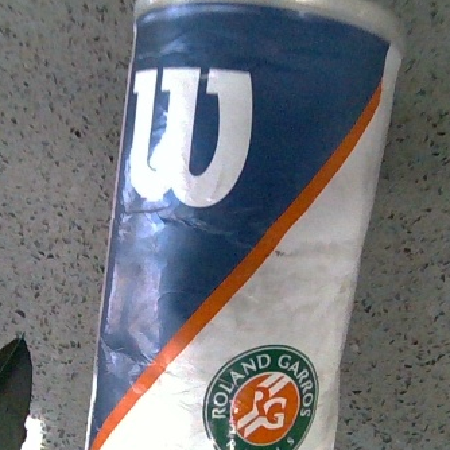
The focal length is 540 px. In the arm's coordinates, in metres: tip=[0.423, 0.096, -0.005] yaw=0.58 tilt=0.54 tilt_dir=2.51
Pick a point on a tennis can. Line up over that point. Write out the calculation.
Tennis can: pixel (259, 96)
Spot straight below the gripper: (253, 338)
Offset right in the image ≈ 0.002 m
Offset up in the image ≈ 0.052 m
Image right, in the arm's axes = (cos(yaw), sin(yaw)) = (cos(0.58), sin(0.58)) = (0.836, 0.548)
Image up, in the arm's axes = (-sin(yaw), cos(yaw)) = (-0.548, 0.836)
Move = offset right × image right + offset up × image up = 0.002 × (0.836, 0.548) + 0.052 × (-0.548, 0.836) = (-0.027, 0.045) m
New position = tip + move = (0.423, 0.096) + (-0.027, 0.045) = (0.396, 0.141) m
Distance to move = √((-0.027)² + 0.045²) = 0.052 m
Lined up to begin with (within 0.02 m)? 0.052 ≥ 0.02, so no
